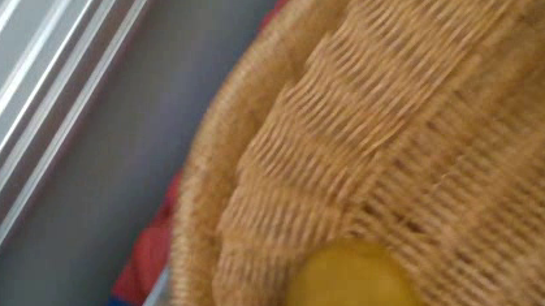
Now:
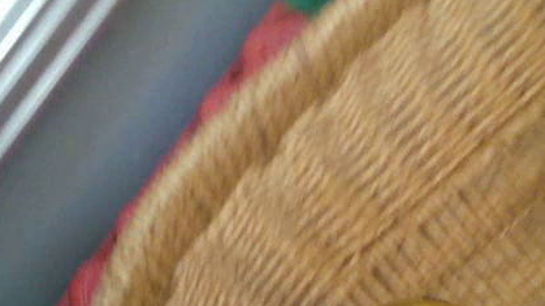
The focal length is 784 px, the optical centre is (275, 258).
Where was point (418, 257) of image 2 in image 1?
[429, 146]
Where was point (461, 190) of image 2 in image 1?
[457, 91]
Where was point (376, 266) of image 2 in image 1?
[396, 157]
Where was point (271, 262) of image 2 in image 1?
[310, 163]
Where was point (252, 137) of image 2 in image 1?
[284, 59]
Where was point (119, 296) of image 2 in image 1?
[200, 180]
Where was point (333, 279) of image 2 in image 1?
[363, 171]
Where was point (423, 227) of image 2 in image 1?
[430, 123]
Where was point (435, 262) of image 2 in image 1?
[443, 148]
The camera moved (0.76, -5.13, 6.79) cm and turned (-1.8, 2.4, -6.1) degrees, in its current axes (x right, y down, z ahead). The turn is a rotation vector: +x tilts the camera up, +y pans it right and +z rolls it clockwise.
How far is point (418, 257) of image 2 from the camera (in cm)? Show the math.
In image 1: (429, 146)
Lens distortion: small
With the camera's turn undone = (429, 146) rotated by (1.8, -2.4, 6.1) degrees = (408, 137)
Shift in y = 137 - 257 = -120 px
Pixels from centre = 137 - 258 = -121 px
Depth = (focal length * move down - pixels from centre * move ahead) / shift = (784 * (-5.13) - (-121) * 6.79) / (-120) = (-4021.92 - (-821.59)) / (-120) = -3200.33 / (-120) = 26.7 cm
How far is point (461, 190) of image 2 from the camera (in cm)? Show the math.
In image 1: (457, 91)
Lens distortion: small
With the camera's turn undone = (457, 91) rotated by (1.8, -2.4, 6.1) degrees = (442, 85)
Shift in y = 85 - 190 = -105 px
Pixels from centre = 85 - 258 = -173 px
Depth = (focal length * move down - pixels from centre * move ahead) / shift = (784 * (-5.13) - (-173) * 6.79) / (-105) = (-4021.92 - (-1174.67)) / (-105) = -2847.25 / (-105) = 27.1 cm
